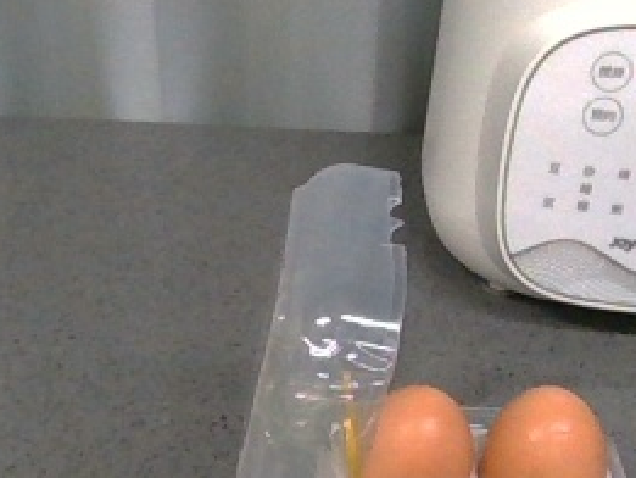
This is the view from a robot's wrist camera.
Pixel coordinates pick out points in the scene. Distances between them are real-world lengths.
As the crow flies, the point at <91, 218> to the point at <508, 296> is 25.1 cm.
As the crow flies, the point at <503, 110> to the point at <269, 215> is 20.8 cm.
As the crow flies, the point at <590, 271> to the point at <113, 142> is 38.9 cm.
The camera's distance to the point at <154, 62> is greater than its distance to the point at <590, 271> by 24.2 cm.
Looking through the camera, the point at <269, 215> is about 60.6 cm away.
Of the pair the point at <91, 218> and the point at <113, 142>, the one farther out is the point at <113, 142>.
